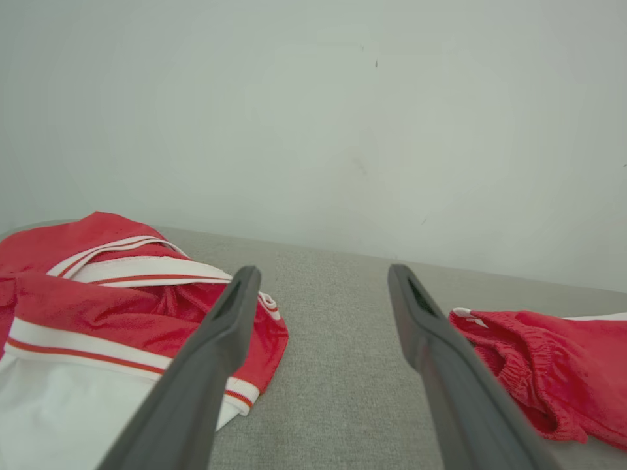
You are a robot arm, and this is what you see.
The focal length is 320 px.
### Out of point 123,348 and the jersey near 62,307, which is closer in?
the jersey near 62,307

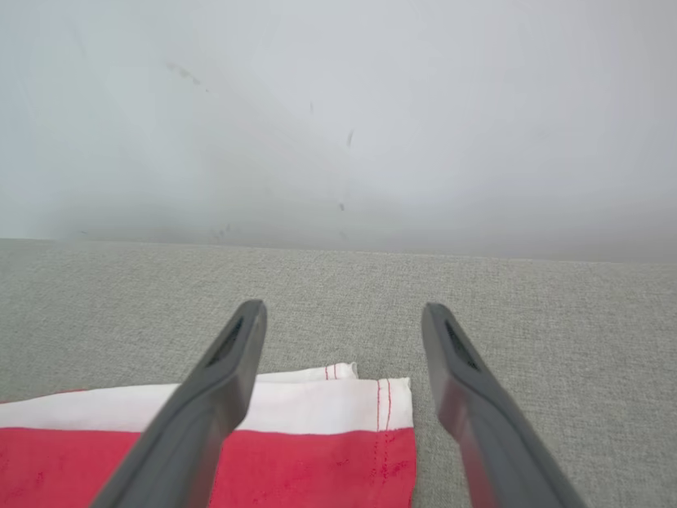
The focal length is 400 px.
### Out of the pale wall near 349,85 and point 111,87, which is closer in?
the pale wall near 349,85

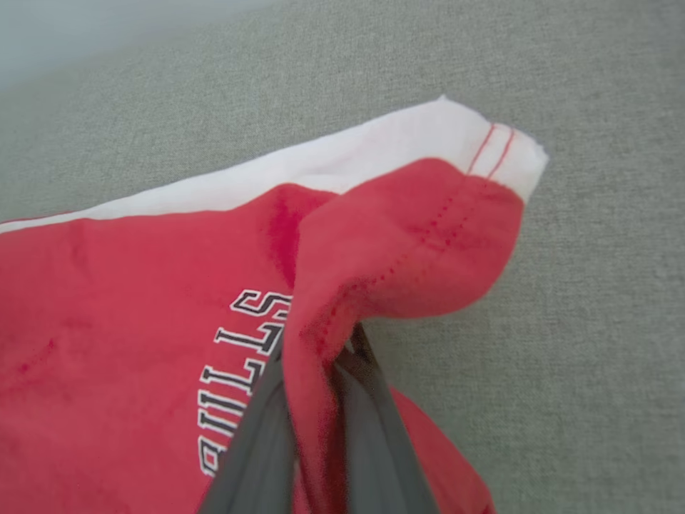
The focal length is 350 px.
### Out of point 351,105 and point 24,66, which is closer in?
point 351,105

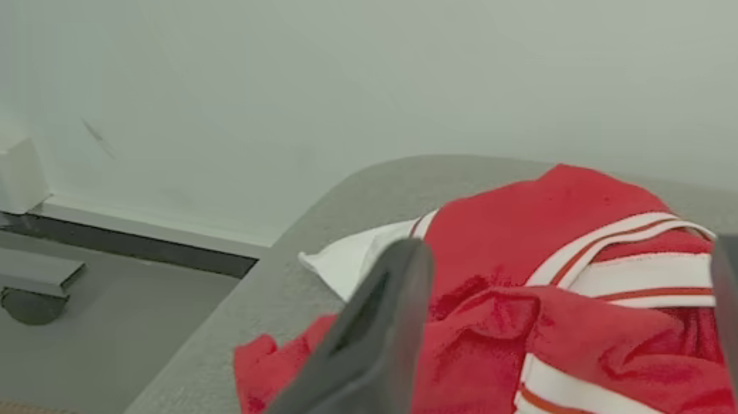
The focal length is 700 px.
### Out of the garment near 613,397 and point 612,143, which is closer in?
the garment near 613,397

